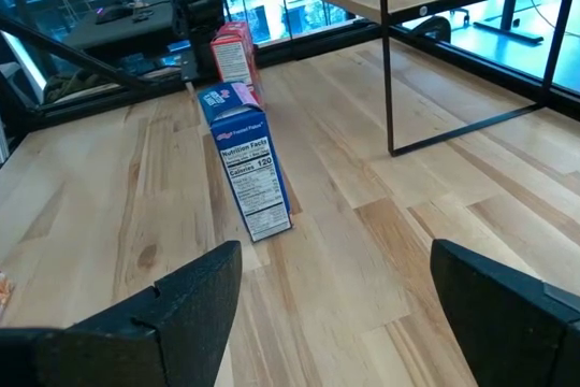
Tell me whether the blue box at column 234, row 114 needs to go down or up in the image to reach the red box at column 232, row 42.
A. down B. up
B. up
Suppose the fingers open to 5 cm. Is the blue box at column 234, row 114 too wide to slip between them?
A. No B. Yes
A. No
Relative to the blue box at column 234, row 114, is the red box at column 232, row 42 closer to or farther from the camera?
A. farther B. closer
A. farther
